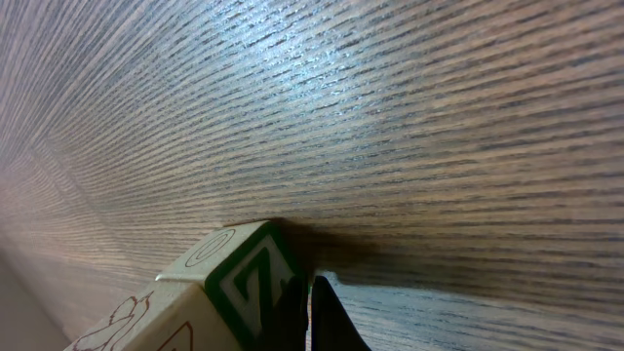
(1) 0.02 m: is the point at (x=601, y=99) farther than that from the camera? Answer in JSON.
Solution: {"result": true}
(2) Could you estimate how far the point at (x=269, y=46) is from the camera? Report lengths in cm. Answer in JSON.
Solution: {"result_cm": 7.4}
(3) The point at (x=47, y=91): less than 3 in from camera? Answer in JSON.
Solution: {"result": false}
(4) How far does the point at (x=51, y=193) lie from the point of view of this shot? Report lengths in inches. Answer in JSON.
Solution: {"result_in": 8.9}
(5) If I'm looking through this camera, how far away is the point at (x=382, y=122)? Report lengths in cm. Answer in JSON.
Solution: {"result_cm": 6.8}
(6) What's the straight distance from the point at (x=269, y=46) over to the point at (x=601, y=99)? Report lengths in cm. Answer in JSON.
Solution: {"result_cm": 6.3}
